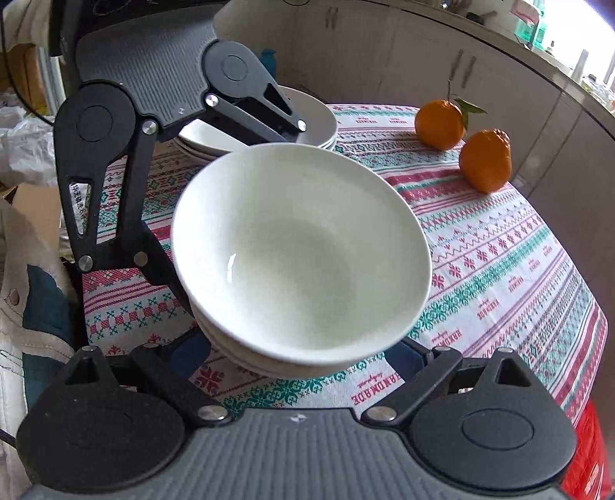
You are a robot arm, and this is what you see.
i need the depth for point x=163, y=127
roughly 11.6cm
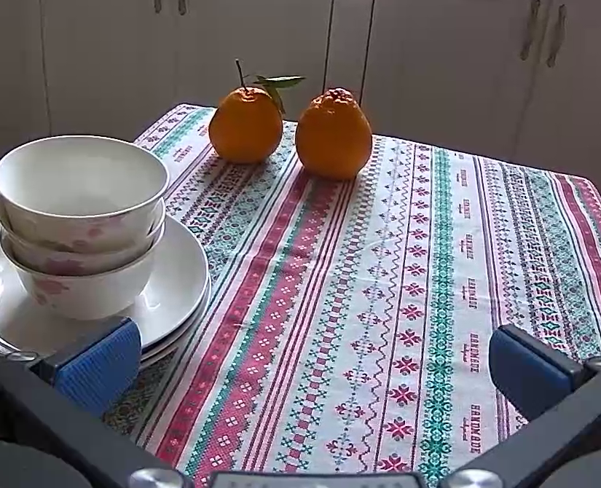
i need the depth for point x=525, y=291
roughly 44.3cm
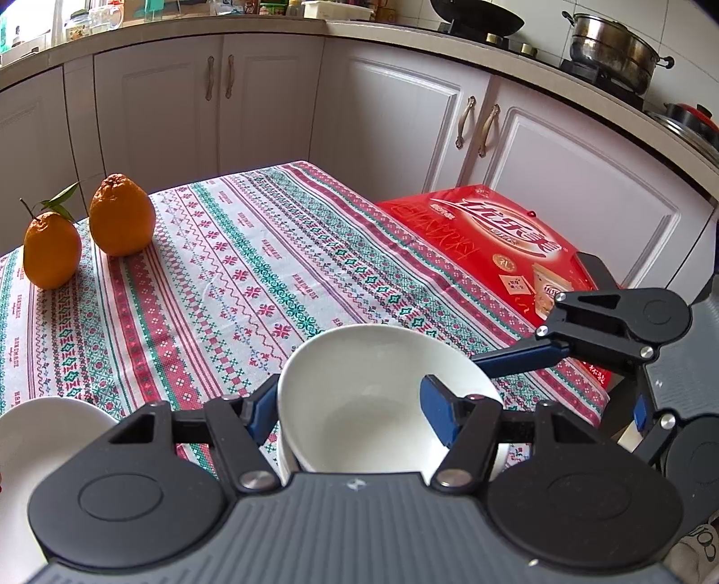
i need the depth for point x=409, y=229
roughly 46.9cm
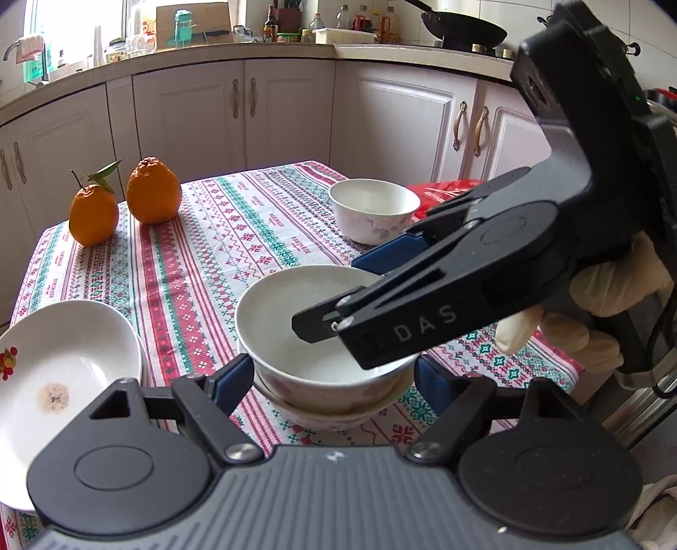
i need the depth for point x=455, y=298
roughly 8.5cm
